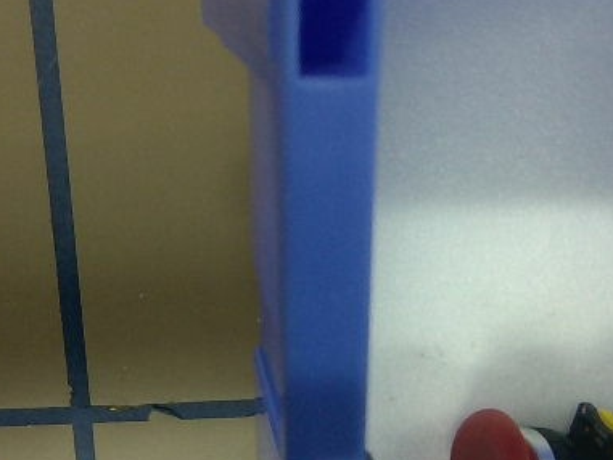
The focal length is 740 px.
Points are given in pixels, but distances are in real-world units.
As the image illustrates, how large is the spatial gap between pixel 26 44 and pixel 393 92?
197 millimetres

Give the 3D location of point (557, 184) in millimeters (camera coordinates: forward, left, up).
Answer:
(217, -72, 13)

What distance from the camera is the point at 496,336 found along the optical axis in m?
0.23

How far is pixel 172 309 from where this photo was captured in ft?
1.20

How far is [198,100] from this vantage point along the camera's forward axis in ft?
1.11

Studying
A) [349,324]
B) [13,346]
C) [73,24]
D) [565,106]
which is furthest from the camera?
[13,346]

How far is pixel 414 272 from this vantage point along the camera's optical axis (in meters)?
0.22

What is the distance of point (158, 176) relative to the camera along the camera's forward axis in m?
0.35

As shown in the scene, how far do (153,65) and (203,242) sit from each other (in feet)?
0.28

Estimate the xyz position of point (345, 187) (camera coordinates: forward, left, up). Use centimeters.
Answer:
(9.3, -0.5, 0.5)

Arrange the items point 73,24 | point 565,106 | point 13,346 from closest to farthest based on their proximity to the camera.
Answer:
point 565,106, point 73,24, point 13,346

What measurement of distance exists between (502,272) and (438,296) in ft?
0.07

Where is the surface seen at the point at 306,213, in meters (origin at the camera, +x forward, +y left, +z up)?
(0.095, 0.000, 0.002)

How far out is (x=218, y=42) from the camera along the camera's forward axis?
0.33 meters

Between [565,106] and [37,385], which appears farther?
[37,385]

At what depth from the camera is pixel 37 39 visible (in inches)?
12.76

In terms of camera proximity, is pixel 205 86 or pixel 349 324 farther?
pixel 205 86

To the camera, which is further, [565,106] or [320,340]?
[565,106]

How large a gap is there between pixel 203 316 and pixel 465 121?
200 millimetres

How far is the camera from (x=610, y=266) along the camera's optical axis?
227mm

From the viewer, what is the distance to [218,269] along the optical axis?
1.186ft

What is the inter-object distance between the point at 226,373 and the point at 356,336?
0.942ft

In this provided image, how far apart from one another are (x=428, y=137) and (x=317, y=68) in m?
0.12
